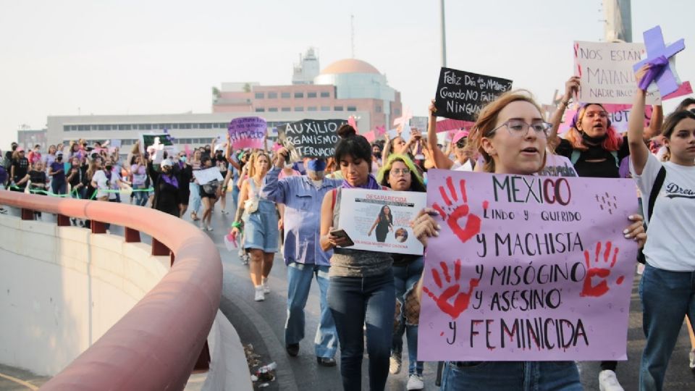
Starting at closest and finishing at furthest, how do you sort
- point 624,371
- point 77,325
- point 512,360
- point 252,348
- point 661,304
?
point 512,360
point 661,304
point 624,371
point 252,348
point 77,325

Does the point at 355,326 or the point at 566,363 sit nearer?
the point at 566,363

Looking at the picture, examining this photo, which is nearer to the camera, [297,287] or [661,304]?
[661,304]

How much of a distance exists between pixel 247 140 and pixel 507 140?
1239 cm

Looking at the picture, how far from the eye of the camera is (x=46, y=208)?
9.07 m

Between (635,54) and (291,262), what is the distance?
3.65m

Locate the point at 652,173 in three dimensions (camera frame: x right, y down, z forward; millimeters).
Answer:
(1867, -135, 4578)

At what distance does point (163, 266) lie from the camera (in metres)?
5.32

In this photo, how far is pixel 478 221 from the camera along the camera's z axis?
287cm

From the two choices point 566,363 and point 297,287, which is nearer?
point 566,363

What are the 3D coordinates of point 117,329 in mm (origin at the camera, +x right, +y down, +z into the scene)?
(-574, 334, 1869)

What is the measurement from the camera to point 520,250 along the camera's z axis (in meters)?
2.86

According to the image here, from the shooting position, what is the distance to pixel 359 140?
17.4ft

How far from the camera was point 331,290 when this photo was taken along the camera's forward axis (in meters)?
4.98

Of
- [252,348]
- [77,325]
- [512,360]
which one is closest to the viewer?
[512,360]

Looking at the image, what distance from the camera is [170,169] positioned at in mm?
14977

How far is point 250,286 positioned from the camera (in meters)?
10.8

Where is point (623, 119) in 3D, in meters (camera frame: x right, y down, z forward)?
(3.23, -0.88, 8.75)

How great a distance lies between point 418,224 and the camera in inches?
112

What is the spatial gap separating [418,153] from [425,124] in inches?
310

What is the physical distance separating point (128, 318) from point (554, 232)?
1646mm

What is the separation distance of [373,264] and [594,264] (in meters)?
2.21

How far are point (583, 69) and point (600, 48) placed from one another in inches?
16.6
